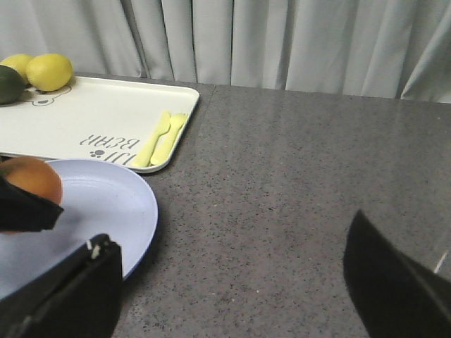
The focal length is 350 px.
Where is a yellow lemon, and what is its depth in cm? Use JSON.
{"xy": [49, 70], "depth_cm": 62.3}
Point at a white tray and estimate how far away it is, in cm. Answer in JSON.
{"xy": [96, 119], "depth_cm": 58.1}
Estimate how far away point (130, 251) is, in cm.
35.3
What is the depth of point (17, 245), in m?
0.37
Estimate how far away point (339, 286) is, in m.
0.34
